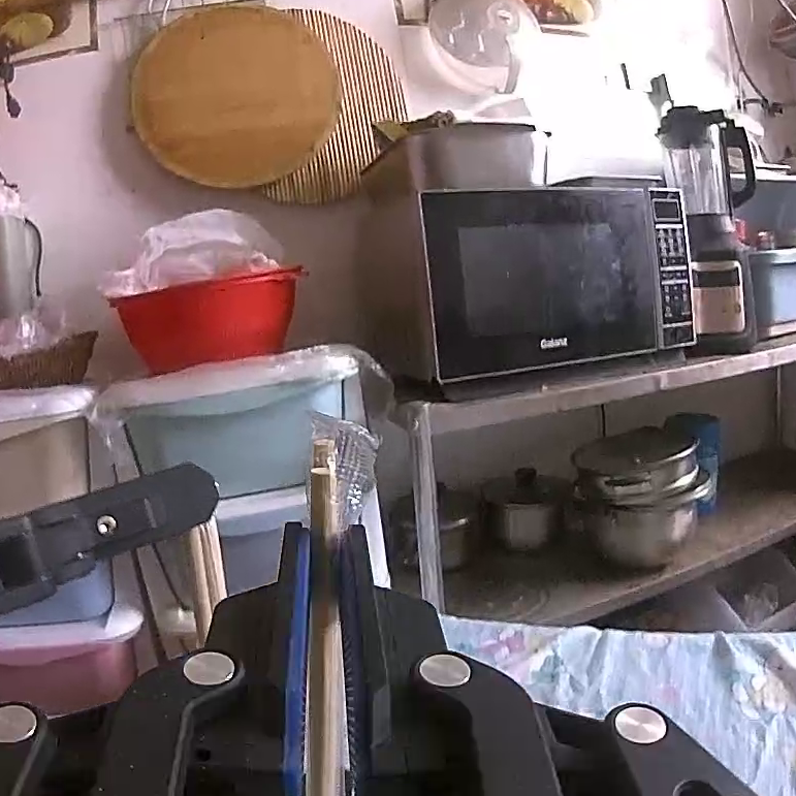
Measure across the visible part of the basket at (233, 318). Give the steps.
Actual size ≈ 23.5 cm
Edges: (127, 336), (294, 306)
Size in the image = √((294 − 127)² + (336 − 306)²) = 170 px
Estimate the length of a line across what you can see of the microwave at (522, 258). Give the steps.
Actual size ≈ 25.2 cm
Edges: (518, 189), (531, 372)
Size in the image = √((531 − 518)² + (372 − 189)²) = 183 px
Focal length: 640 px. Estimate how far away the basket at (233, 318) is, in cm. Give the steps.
Distance = focal length × actual size ÷ size in the image = 640 × 23.5 ÷ 170 = 88.5 cm
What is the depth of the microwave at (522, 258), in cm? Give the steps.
Distance = focal length × actual size ÷ size in the image = 640 × 25.2 ÷ 183 = 88.1 cm
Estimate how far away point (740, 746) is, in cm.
35.7
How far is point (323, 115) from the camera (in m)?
1.058
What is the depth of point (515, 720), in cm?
6.9
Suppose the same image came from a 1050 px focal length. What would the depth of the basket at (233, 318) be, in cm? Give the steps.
Distance = focal length × actual size ÷ size in the image = 1050 × 23.5 ÷ 170 = 145.1 cm
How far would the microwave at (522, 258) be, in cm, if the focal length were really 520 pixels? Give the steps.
Distance = focal length × actual size ÷ size in the image = 520 × 25.2 ÷ 183 = 71.6 cm
